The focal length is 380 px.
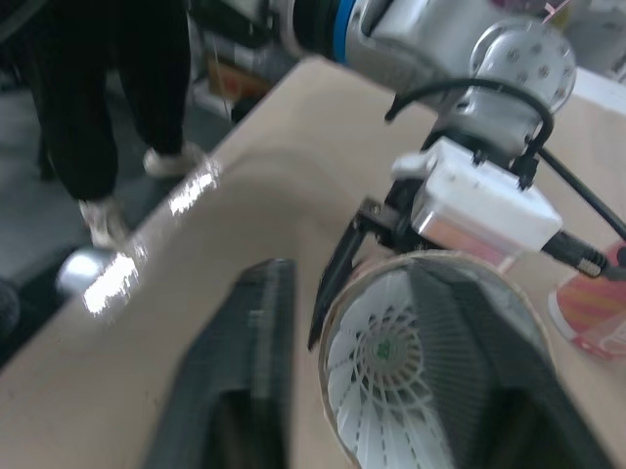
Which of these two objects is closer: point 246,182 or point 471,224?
point 471,224

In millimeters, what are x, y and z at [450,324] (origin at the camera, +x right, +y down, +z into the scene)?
(25, 16, 70)

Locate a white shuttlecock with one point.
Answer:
[383, 369]

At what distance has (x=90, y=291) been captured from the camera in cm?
22.9

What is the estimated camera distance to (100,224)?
1102 millimetres

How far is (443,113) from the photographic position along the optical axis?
0.677 feet

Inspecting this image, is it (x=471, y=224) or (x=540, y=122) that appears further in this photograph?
(x=540, y=122)

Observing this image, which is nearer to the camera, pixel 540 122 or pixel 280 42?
pixel 540 122

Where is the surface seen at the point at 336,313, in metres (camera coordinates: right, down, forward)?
(0.007, 0.023, 0.117)

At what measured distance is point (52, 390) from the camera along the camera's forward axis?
0.637ft

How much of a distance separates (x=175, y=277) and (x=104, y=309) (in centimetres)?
4.4

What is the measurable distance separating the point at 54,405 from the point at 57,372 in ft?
0.05

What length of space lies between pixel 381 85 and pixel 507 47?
70 mm

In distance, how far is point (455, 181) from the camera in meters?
0.13

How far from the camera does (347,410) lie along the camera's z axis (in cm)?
12.2

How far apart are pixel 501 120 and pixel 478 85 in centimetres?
2.0

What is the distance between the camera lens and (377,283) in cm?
11.2

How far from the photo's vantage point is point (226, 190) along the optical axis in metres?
0.30
